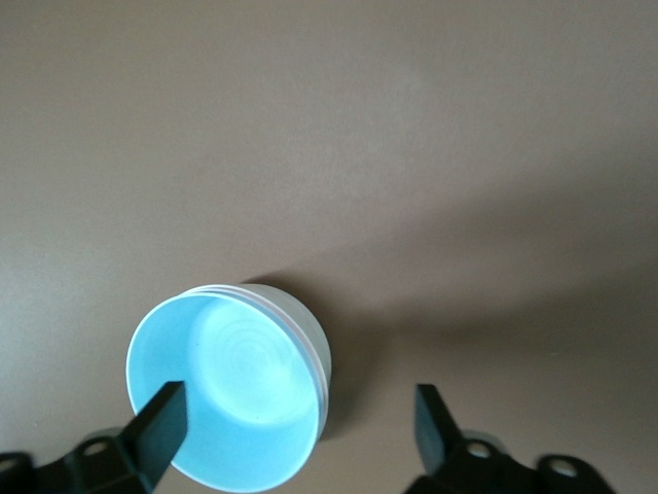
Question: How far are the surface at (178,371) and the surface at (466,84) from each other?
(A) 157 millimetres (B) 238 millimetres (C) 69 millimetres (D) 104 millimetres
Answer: B

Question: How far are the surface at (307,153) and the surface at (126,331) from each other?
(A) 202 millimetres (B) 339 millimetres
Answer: A

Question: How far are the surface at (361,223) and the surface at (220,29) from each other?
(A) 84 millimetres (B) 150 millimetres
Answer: B

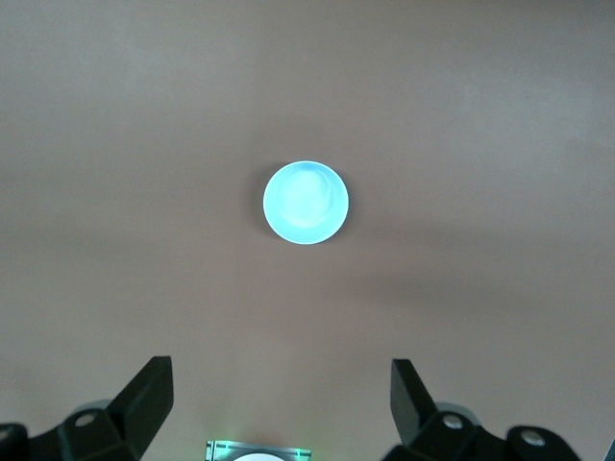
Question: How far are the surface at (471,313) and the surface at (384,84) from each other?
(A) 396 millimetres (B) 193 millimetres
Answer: A

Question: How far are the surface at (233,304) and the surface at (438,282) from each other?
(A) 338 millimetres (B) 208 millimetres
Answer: A

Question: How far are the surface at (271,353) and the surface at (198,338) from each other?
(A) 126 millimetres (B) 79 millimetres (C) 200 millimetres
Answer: A

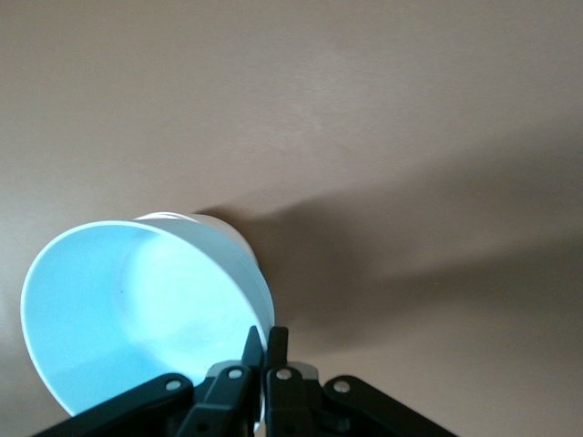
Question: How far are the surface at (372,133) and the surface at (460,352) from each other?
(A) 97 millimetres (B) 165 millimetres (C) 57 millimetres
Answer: B

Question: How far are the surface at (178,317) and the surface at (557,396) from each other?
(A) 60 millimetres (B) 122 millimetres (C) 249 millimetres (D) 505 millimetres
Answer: C

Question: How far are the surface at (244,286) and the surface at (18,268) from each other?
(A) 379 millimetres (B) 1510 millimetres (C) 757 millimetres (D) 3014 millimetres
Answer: A

